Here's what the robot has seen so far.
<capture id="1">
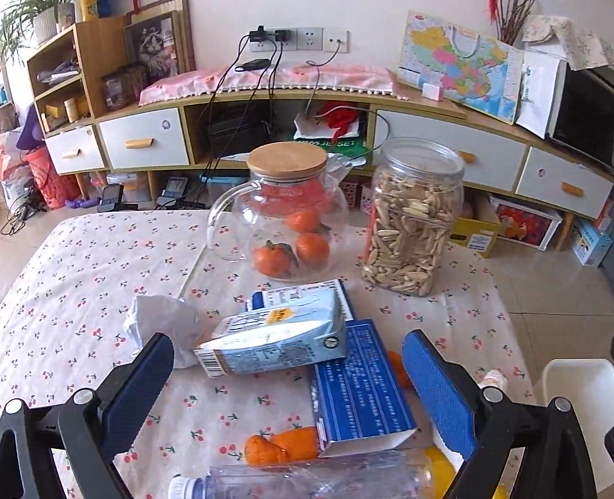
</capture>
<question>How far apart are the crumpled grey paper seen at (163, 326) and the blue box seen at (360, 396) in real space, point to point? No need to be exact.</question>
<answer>16 centimetres</answer>
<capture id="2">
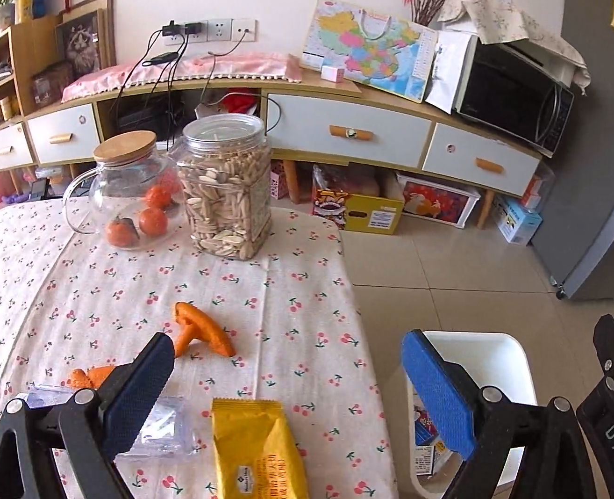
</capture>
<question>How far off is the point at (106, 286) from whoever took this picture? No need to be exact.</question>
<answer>28 centimetres</answer>
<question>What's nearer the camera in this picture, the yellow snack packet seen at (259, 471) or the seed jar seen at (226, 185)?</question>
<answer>The yellow snack packet</answer>
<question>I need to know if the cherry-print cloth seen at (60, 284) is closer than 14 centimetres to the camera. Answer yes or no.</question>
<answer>No</answer>
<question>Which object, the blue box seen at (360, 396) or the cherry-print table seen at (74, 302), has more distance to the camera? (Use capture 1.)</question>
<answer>The cherry-print table</answer>
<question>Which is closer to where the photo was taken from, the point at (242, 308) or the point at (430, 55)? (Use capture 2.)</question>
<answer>The point at (242, 308)</answer>
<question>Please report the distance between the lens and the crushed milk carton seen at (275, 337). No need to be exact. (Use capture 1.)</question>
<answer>20 centimetres</answer>
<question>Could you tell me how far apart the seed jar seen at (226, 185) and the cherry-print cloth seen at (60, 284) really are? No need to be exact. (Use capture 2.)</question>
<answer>26 centimetres</answer>
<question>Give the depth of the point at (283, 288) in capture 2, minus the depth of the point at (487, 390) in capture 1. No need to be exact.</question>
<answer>25 centimetres</answer>
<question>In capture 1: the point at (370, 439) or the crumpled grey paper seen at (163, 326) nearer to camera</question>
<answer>The point at (370, 439)</answer>
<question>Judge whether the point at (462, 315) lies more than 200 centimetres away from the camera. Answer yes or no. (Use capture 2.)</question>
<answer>No</answer>
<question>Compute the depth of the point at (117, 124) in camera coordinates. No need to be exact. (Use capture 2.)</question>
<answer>73 centimetres</answer>
